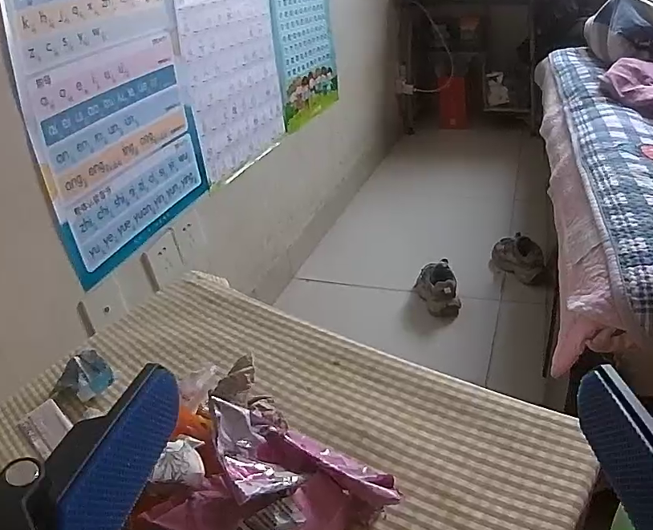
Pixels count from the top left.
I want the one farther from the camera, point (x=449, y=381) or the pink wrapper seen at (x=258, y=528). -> Point (x=449, y=381)
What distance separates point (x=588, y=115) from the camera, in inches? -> 37.3 inches
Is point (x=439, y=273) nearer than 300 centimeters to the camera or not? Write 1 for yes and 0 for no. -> 1
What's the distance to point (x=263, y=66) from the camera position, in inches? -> 47.0 inches
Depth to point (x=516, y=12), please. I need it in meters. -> 2.152 meters
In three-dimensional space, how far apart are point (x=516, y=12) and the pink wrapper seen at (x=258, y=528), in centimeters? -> 257.3 centimeters
